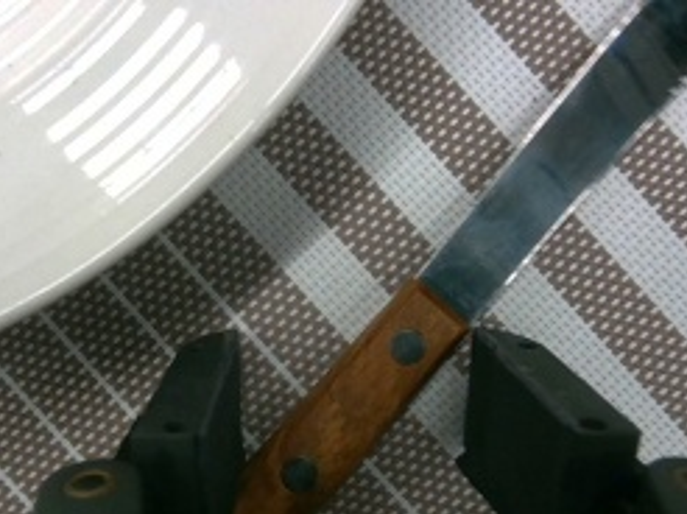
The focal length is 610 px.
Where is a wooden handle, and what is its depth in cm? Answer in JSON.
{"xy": [322, 442], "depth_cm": 9.1}
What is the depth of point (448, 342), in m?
0.091
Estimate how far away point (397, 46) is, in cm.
11.2
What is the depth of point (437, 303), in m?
0.095
